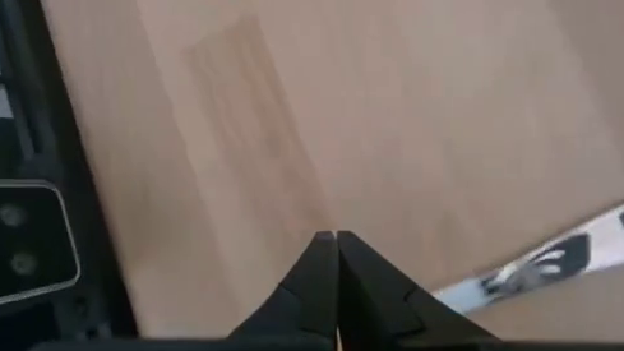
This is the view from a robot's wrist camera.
distance camera the knife at column 588, row 250
In millimeters, please.
Answer:
121 mm.
which is nearer, point column 253, row 36 or point column 525, row 172
Answer:
Point column 525, row 172.
Could you estimate how far point column 386, row 324 is from the camera? In millimeters, please.
Answer:
63 mm.
Please verify whether the lens is less than 100 mm from point column 481, row 32. Answer yes or no.
Answer:
No.
Measure the straight-line distance from the knife at column 588, row 250 to point column 525, row 172. In millimeters, please.
Answer:
28 mm.
Depth estimate for point column 462, row 263, please. In millimeters, please.
Answer:
130 mm.
Distance between point column 481, row 32 and point column 386, row 324 please
In millimeters, please.
Answer:
112 mm.
